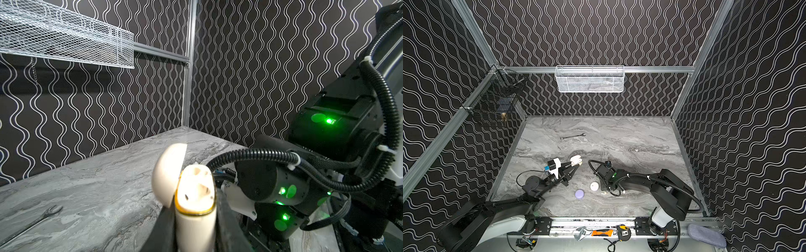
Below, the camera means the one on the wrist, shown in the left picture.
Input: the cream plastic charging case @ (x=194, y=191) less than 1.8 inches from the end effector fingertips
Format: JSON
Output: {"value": true}
